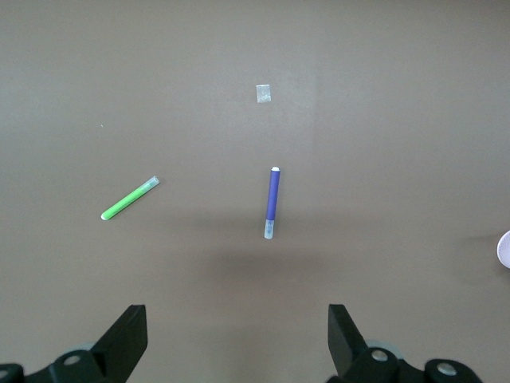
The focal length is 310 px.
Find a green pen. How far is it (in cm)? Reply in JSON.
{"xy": [129, 199], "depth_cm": 57.9}
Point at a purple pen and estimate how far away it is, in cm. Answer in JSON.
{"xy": [271, 203], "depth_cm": 56.3}
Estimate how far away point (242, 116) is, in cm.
55.2
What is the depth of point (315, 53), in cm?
52.9
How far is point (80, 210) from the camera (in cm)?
59.6
